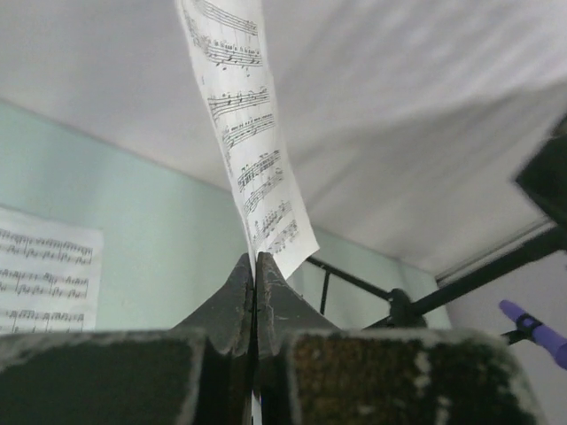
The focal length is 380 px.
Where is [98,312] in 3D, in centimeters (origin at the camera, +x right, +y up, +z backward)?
(-24.8, -13.3, -49.3)

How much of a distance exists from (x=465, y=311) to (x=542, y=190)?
0.896m

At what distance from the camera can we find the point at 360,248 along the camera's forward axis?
94.3cm

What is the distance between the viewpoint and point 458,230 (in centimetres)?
94.2

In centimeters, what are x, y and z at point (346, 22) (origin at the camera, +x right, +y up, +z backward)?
(8.8, 26.8, -54.2)

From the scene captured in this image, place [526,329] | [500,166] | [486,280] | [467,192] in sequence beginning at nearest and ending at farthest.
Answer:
[486,280] → [526,329] → [500,166] → [467,192]

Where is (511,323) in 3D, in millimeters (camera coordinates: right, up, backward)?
(535, -262, -921)

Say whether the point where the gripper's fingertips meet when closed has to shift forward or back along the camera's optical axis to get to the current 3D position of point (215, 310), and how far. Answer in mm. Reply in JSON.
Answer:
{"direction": "back", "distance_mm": 63}

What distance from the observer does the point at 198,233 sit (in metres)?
0.672

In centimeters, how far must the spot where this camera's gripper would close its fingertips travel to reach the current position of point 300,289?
61.0

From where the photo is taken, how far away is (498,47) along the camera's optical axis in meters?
0.589

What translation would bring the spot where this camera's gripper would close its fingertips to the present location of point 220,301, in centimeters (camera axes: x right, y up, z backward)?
(-0.5, -0.4, 5.7)

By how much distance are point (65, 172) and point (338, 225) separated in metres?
0.573

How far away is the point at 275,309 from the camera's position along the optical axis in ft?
0.286

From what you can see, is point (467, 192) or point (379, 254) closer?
point (467, 192)

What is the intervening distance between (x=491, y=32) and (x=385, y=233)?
1.575 ft

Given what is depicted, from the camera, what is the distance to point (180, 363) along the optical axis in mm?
32

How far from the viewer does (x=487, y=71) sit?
0.617m

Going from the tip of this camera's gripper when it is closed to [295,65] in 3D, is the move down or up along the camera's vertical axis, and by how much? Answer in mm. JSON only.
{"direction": "up", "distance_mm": 242}

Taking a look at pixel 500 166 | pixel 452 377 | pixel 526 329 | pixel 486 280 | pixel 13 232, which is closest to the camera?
pixel 452 377

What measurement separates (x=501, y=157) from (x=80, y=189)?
0.771m

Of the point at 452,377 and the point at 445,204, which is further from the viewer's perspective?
the point at 445,204

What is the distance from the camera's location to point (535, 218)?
92.6cm

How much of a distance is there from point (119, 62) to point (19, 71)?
0.505ft

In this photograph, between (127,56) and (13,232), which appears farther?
(127,56)

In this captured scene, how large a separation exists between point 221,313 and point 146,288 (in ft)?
1.691

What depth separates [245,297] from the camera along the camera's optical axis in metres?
0.096
